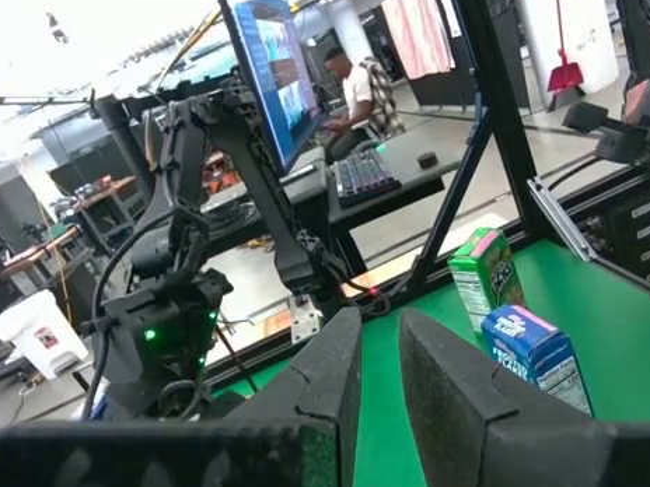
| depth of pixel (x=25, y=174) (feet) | 14 |
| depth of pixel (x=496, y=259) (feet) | 2 |
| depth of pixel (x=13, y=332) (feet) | 11 |
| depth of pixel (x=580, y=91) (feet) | 14 |
